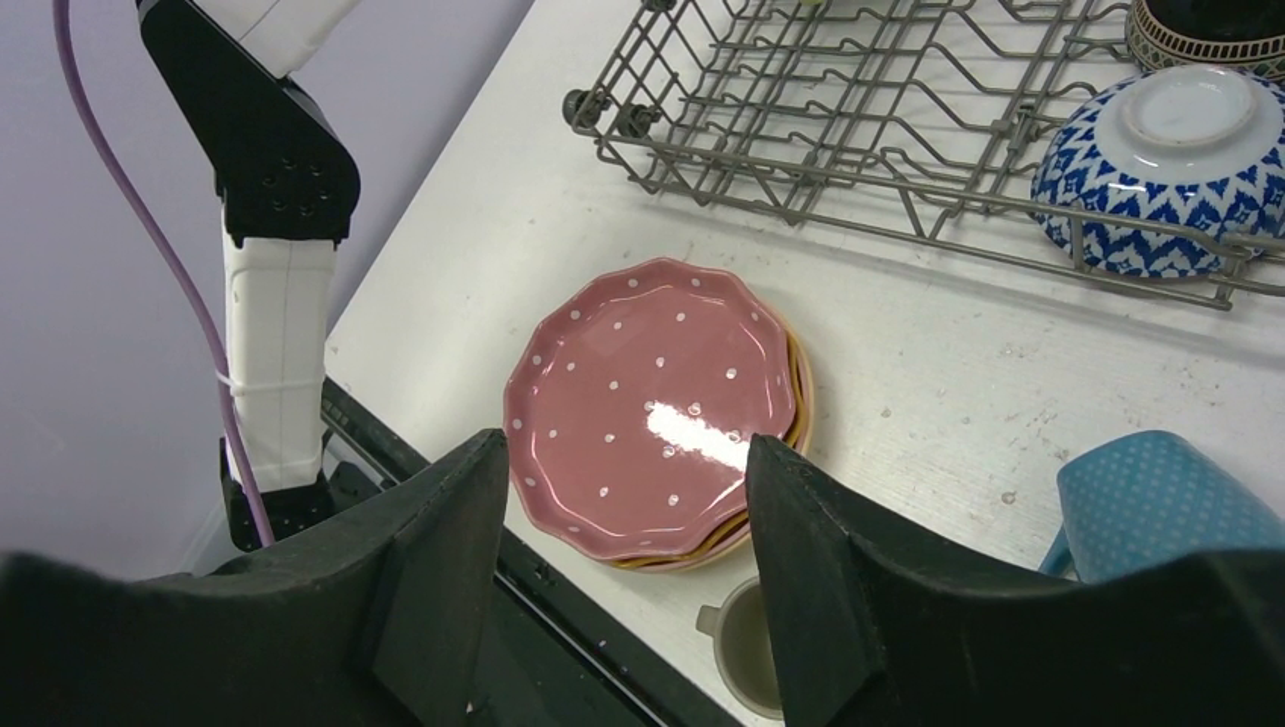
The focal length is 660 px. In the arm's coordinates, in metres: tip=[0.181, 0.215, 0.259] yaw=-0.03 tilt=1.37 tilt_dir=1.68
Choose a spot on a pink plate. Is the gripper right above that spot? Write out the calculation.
Pink plate: pixel (649, 382)
Where the gripper would land: (895, 580)
Offset right in the picture ~ -0.124 m
Offset up in the picture ~ 0.127 m
Picture right, in the arm's axes = (cos(yaw), sin(yaw)) = (cos(-0.03), sin(-0.03)) = (1.000, -0.030)
Picture up, in the arm's axes = (-sin(yaw), cos(yaw)) = (0.030, 1.000)
Move = offset right * picture right + offset up * picture up = -0.124 * (1.000, -0.030) + 0.127 * (0.030, 1.000) = (-0.120, 0.131) m
Target = tip + move = (0.181, 0.215) + (-0.120, 0.131) = (0.061, 0.346) m
Length of the move = sqrt((-0.120)**2 + 0.131**2) = 0.178 m
Lined up (within 0.02 m)? 0.178 >= 0.02, so no
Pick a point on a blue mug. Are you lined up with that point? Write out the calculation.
Blue mug: pixel (1158, 508)
Where the gripper would land: (895, 580)
Offset right in the picture ~ 0.115 m
Offset up in the picture ~ 0.010 m
Picture right, in the arm's axes = (cos(yaw), sin(yaw)) = (cos(-0.03), sin(-0.03)) = (1.000, -0.030)
Picture up, in the arm's axes = (-sin(yaw), cos(yaw)) = (0.030, 1.000)
Move = offset right * picture right + offset up * picture up = 0.115 * (1.000, -0.030) + 0.010 * (0.030, 1.000) = (0.115, 0.007) m
Target = tip + move = (0.181, 0.215) + (0.115, 0.007) = (0.296, 0.222) m
Length of the move = sqrt(0.115**2 + 0.007**2) = 0.115 m
Lined up (within 0.02 m)? 0.115 >= 0.02, so no
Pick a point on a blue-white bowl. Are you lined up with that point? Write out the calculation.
Blue-white bowl: pixel (1166, 152)
Where the gripper would land: (895, 580)
Offset right in the picture ~ 0.163 m
Offset up in the picture ~ 0.169 m
Picture right, in the arm's axes = (cos(yaw), sin(yaw)) = (cos(-0.03), sin(-0.03)) = (1.000, -0.030)
Picture up, in the arm's axes = (-sin(yaw), cos(yaw)) = (0.030, 1.000)
Move = offset right * picture right + offset up * picture up = 0.163 * (1.000, -0.030) + 0.169 * (0.030, 1.000) = (0.168, 0.164) m
Target = tip + move = (0.181, 0.215) + (0.168, 0.164) = (0.349, 0.379) m
Length of the move = sqrt(0.168**2 + 0.164**2) = 0.235 m
Lined up (within 0.02 m)? 0.235 >= 0.02, so no
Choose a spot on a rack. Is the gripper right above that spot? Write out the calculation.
Rack: pixel (844, 114)
Where the gripper would land: (895, 580)
Offset right in the picture ~ 0.018 m, after correcting for the viewing angle (in raw pixels, the point is left of the landing spot)
Offset up in the picture ~ 0.328 m
Picture right, in the arm's axes = (cos(yaw), sin(yaw)) = (cos(-0.03), sin(-0.03)) = (1.000, -0.030)
Picture up, in the arm's axes = (-sin(yaw), cos(yaw)) = (0.030, 1.000)
Move = offset right * picture right + offset up * picture up = 0.018 * (1.000, -0.030) + 0.328 * (0.030, 1.000) = (0.028, 0.327) m
Target = tip + move = (0.181, 0.215) + (0.028, 0.327) = (0.209, 0.542) m
Length of the move = sqrt(0.028**2 + 0.327**2) = 0.328 m
Lined up (within 0.02 m)? 0.328 >= 0.02, so no
